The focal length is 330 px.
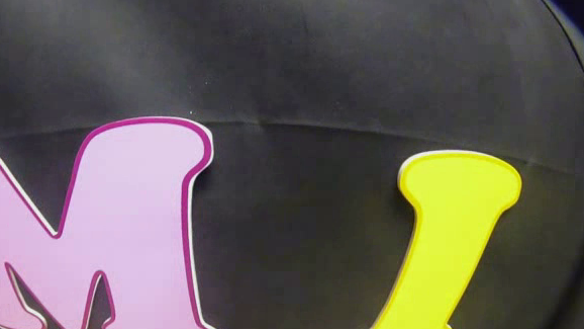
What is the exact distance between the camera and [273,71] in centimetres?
24.4

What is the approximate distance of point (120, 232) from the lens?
238 millimetres

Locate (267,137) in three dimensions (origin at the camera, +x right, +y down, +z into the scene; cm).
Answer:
(-1.8, -2.4, 24.9)

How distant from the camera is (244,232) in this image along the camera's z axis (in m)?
0.257

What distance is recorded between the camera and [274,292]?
0.894 feet

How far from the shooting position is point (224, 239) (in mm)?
256

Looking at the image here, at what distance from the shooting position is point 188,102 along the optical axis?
0.237 m

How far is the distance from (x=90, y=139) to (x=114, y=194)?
57mm

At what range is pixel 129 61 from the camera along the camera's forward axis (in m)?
0.225

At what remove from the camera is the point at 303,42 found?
0.802 feet

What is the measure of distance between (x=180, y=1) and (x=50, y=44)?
11.9cm

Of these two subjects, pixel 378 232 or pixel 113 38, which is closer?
pixel 113 38

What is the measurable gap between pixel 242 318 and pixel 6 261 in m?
0.261

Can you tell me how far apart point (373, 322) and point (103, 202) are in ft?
0.968

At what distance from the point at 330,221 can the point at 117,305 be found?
0.222 metres

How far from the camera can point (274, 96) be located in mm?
246

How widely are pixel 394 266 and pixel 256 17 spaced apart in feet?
0.870

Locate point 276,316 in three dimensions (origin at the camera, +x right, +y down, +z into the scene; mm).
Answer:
(-7, 161, 279)

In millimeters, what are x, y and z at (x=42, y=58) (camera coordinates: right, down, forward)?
(-196, -123, 208)
